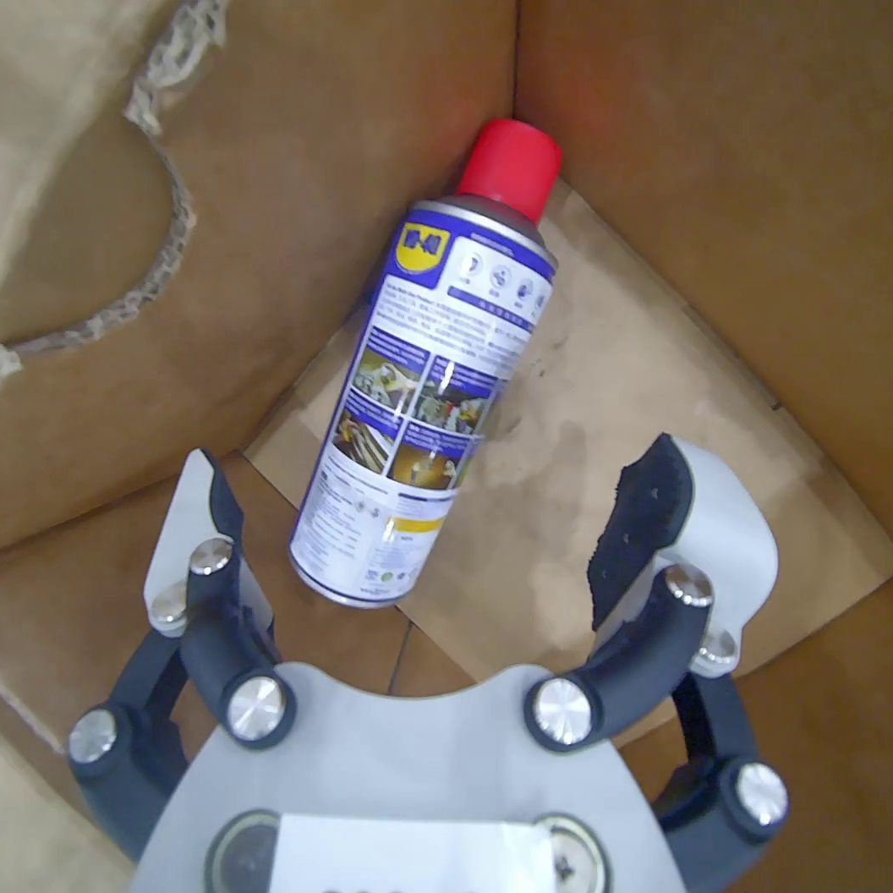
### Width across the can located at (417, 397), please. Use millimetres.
Maybe 58 mm.

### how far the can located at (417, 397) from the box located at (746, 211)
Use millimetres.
Around 111 mm.

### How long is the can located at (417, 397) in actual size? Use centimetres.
Around 19.8 cm long.

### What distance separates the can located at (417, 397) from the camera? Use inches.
Approximately 5.7 in.

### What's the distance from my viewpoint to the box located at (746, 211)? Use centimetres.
Around 10.0 cm.

